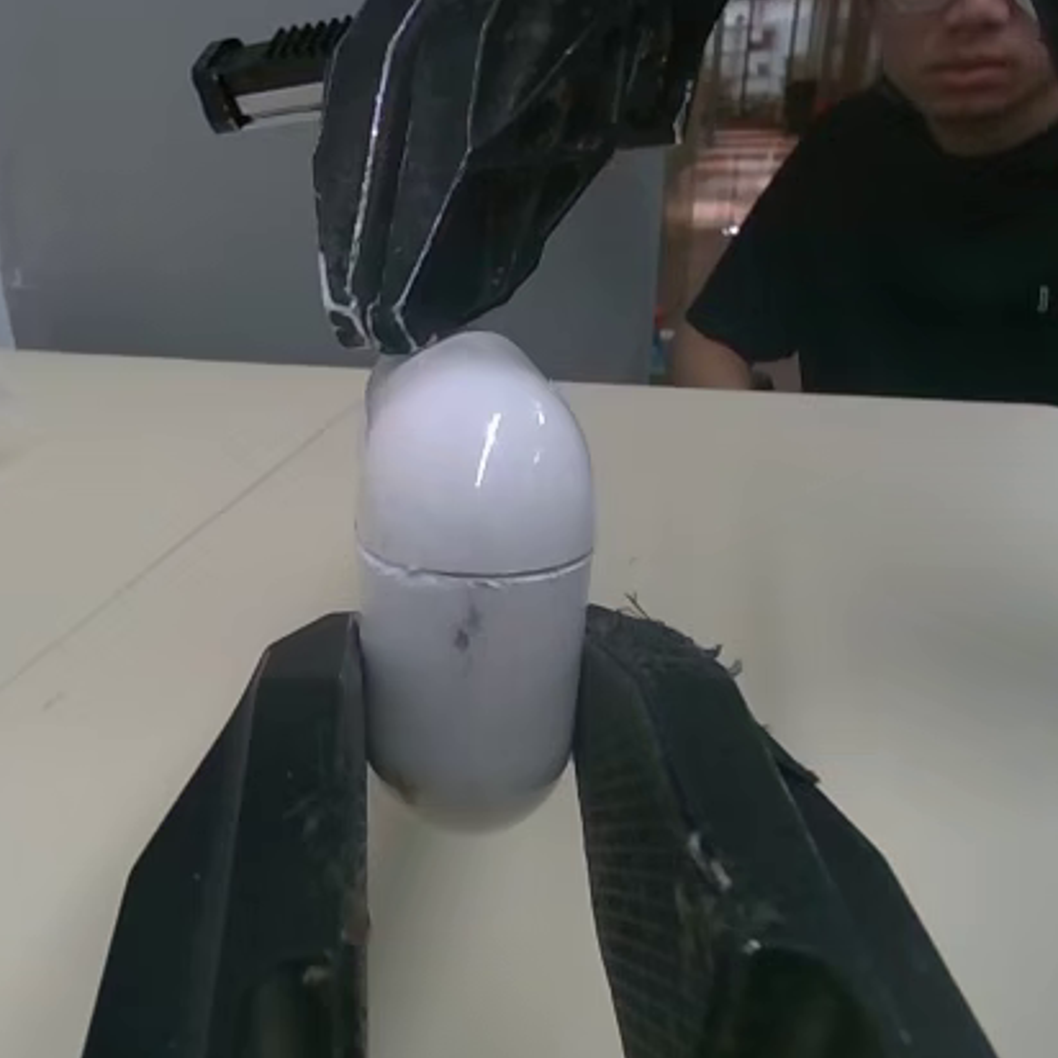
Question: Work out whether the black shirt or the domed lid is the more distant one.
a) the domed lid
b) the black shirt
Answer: b

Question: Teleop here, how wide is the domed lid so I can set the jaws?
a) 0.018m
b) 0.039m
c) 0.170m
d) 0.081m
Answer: a

